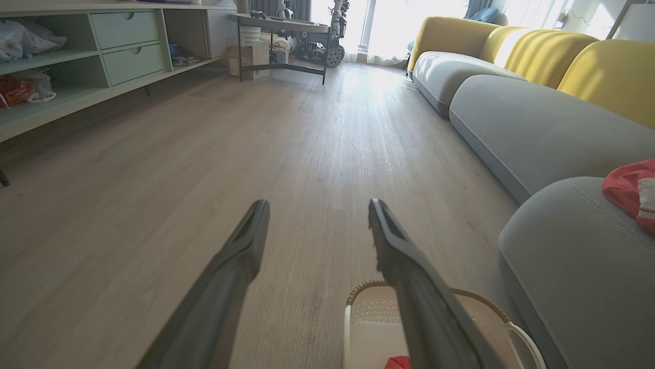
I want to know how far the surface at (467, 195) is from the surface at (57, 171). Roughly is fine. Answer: About 1.60 m.
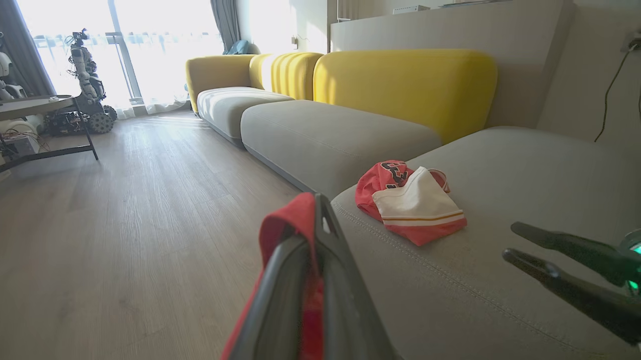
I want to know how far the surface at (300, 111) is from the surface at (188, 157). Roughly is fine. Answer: About 0.99 m.
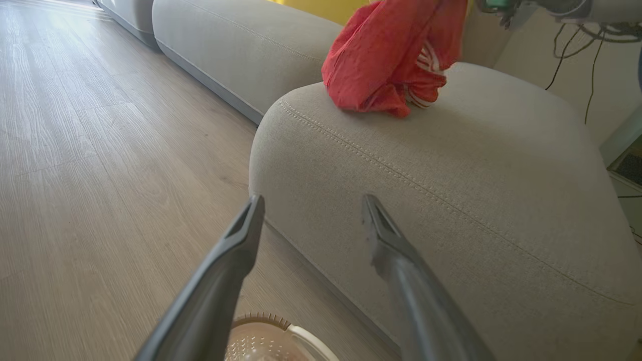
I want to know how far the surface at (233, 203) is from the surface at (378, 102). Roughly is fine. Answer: About 0.46 m.
